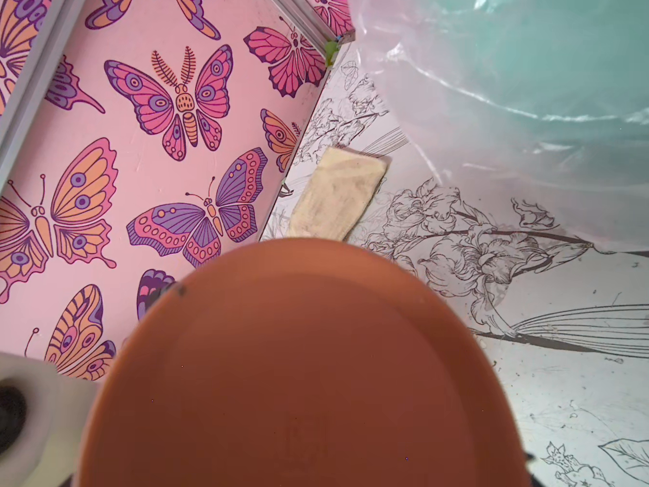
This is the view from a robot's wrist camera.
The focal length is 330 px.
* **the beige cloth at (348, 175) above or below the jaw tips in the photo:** above
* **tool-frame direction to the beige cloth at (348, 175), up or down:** down
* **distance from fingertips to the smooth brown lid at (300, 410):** 37 mm
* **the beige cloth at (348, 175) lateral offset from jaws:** 74 mm to the right
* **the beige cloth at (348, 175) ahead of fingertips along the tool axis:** 421 mm
